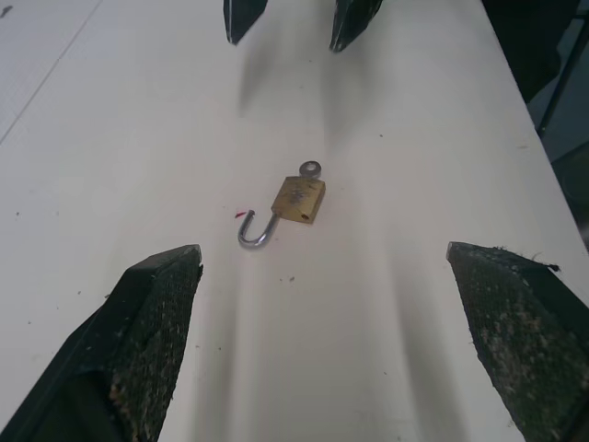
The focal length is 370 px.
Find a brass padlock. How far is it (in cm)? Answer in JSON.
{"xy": [299, 197], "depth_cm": 19.2}
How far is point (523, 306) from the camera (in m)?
0.07
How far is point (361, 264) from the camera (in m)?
0.17
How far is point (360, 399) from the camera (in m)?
0.14
